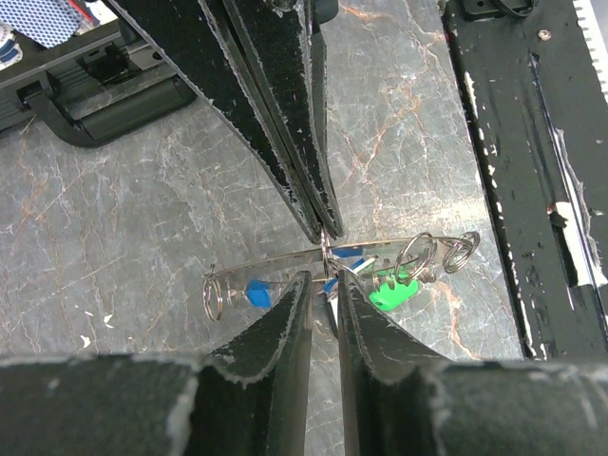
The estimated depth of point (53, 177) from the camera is 15.3 in.
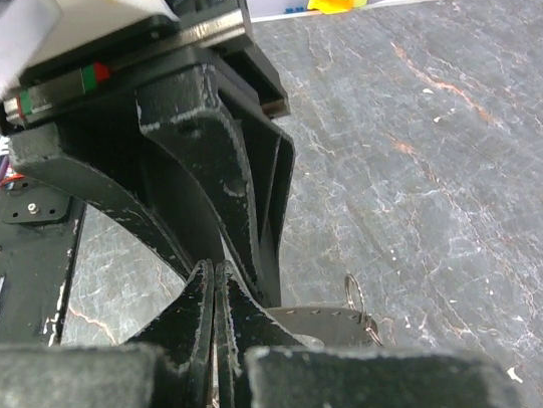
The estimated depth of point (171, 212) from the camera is 6.6 in.
